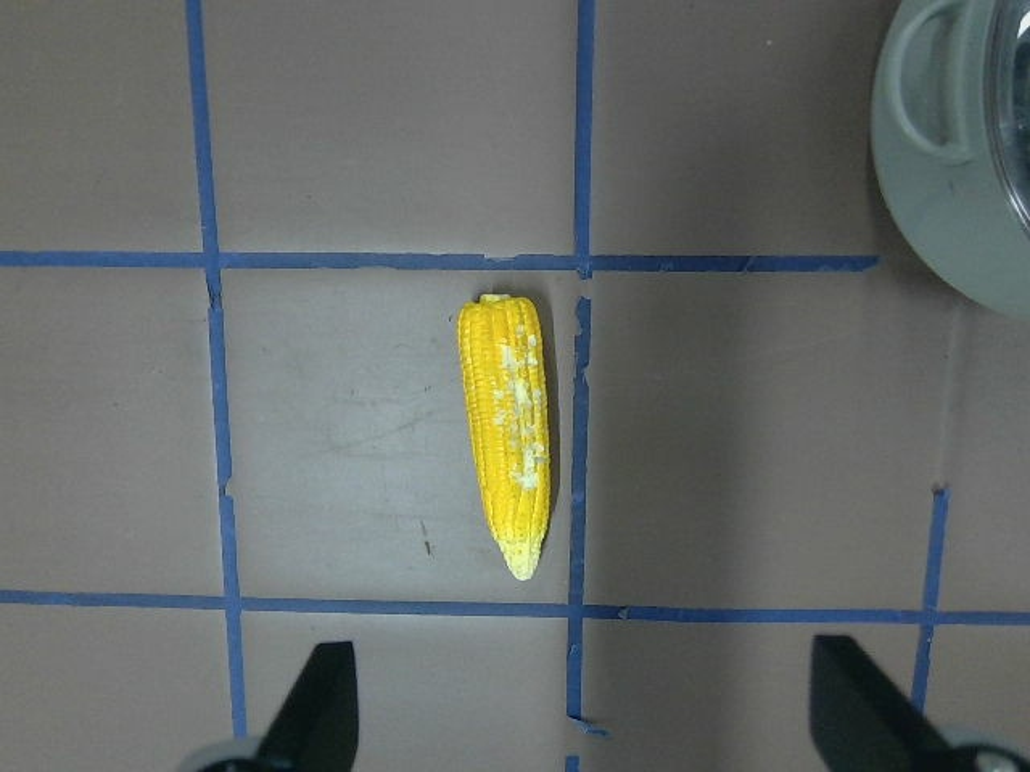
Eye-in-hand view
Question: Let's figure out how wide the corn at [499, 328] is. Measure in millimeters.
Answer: 47 mm

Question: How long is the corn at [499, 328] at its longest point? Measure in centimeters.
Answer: 18.7 cm

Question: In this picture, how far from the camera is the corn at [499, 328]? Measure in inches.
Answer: 17.8 in

